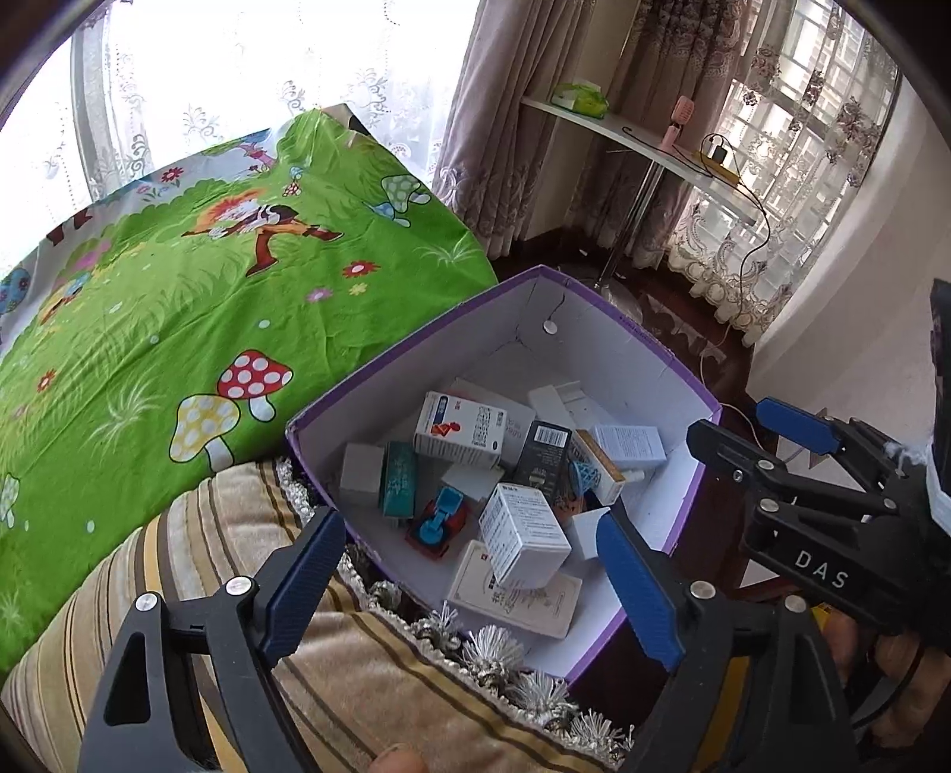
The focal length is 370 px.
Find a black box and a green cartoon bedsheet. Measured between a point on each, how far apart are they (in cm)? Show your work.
Black box: at (544, 455), depth ≈ 31.1 cm
Green cartoon bedsheet: at (197, 286), depth ≈ 28.8 cm
Gap across the image ≈ 38.7 cm
Depth gap = 31.1 − 28.8 = 2.3 cm
Distance = √(gap across the image² + depth gap²) = √(38.7² + 2.3²) = 38.8 cm
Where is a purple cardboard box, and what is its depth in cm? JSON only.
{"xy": [619, 363], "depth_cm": 37.1}
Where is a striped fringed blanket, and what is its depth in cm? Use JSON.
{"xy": [197, 571], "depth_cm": 11.6}
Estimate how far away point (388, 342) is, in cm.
27.9
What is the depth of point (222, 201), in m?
0.393
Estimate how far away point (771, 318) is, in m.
1.137
